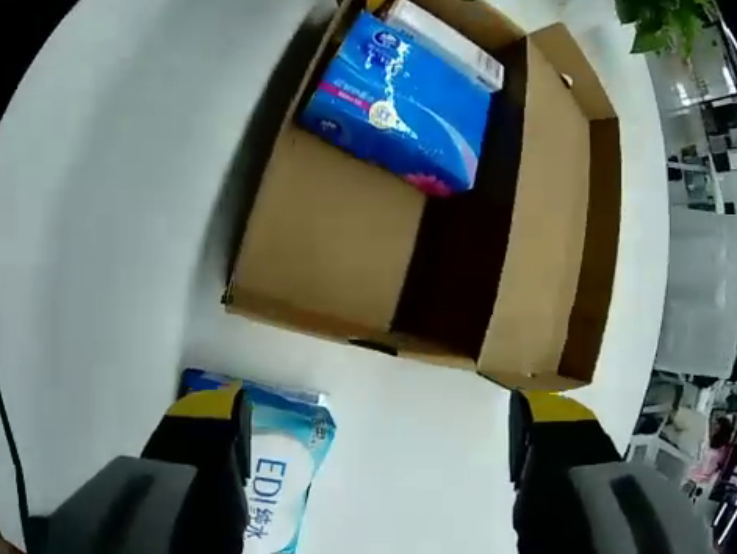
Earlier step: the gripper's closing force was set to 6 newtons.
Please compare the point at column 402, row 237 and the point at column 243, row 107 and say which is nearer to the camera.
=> the point at column 243, row 107
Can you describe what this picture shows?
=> Two gripper fingers are over a white table with a pack between them, and beyond it is an open box holding a blue pack and a white carton.
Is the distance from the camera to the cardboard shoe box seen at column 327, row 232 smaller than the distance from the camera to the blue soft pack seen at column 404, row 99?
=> no
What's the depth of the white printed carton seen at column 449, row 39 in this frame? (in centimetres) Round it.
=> 21cm
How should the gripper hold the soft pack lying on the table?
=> Gently, by its sides
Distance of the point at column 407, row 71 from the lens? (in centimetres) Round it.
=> 20cm
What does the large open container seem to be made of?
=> It seems to be made of brown cardboard.
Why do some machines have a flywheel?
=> A flywheel stores spinning energy and helps keep the machine's speed steady.
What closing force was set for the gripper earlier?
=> 6 newtons
